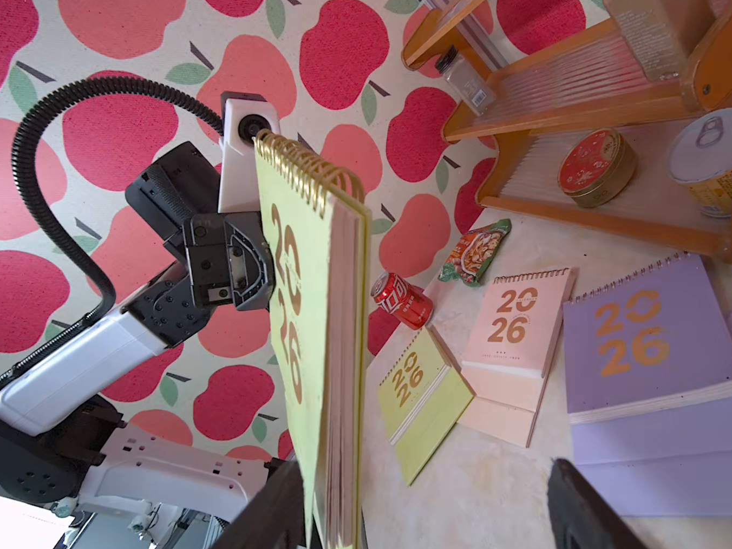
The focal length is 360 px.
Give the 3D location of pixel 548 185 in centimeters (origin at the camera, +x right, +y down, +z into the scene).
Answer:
(31.6, -14.3, 58.7)

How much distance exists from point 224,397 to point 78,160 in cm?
49.4

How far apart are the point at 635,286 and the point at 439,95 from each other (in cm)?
54.6

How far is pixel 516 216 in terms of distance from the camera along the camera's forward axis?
0.629m

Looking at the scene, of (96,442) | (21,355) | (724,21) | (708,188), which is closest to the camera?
(724,21)

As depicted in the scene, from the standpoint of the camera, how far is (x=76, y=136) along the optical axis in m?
0.677

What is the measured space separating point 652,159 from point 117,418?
0.723 meters

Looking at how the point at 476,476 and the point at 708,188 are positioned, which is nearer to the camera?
the point at 708,188

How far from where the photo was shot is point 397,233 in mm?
809

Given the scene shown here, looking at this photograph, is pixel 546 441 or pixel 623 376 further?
pixel 546 441

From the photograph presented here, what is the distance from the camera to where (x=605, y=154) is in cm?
44.5

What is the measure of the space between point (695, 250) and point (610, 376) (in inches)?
5.45

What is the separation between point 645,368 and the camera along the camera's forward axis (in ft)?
1.007

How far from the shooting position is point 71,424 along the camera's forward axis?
0.436 meters

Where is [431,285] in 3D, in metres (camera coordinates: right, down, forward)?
(0.146, 0.022, 0.774)

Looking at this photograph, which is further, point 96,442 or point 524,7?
point 524,7

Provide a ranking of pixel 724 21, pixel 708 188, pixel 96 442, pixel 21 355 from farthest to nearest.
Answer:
pixel 21 355 > pixel 96 442 > pixel 708 188 > pixel 724 21

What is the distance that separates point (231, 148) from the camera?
25.2 centimetres

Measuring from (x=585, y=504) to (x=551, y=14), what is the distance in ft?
2.217

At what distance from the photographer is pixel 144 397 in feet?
2.745

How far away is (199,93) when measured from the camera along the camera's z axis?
2.234ft

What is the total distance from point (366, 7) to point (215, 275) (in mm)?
636

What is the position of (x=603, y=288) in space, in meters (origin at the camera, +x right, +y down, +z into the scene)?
(0.281, 0.015, 0.392)
